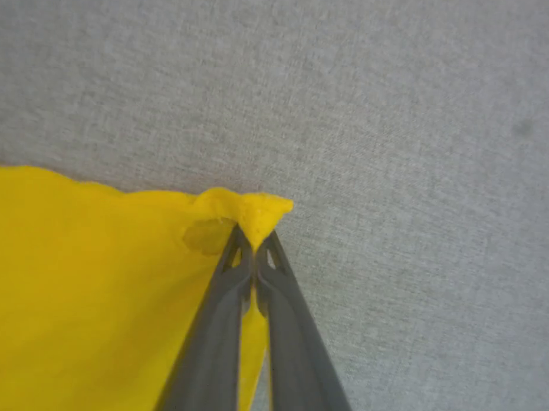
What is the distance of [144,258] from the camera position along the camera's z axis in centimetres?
10.3

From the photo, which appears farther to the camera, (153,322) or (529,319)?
(529,319)

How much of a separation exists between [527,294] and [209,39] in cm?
19.2

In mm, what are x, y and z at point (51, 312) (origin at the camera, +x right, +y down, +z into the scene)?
(-80, 39, 96)

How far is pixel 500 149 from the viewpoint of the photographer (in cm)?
14.9

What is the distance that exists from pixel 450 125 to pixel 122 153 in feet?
0.47

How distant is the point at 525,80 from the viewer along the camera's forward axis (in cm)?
15.5

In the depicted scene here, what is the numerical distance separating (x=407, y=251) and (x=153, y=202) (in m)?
0.11

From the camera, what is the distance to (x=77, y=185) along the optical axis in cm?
9.6

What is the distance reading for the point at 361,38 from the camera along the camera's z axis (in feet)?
0.42

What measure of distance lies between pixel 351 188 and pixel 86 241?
0.347 ft

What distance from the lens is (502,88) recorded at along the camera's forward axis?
15.0cm

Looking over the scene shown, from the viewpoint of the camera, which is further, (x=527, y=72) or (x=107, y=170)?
(x=527, y=72)

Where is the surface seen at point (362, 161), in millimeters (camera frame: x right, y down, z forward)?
(37, -19, 129)

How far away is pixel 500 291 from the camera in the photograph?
0.15 metres

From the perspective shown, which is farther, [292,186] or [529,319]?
[529,319]

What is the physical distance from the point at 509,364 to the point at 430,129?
0.12 meters

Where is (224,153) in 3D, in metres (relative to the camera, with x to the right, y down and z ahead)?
(-0.019, -0.020, 0.113)

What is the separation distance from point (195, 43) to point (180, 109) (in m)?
0.03

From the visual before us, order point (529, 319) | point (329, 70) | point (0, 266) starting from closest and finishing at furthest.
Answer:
point (0, 266)
point (329, 70)
point (529, 319)

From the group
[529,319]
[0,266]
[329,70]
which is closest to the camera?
[0,266]

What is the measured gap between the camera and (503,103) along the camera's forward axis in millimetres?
150

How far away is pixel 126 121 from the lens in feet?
0.34
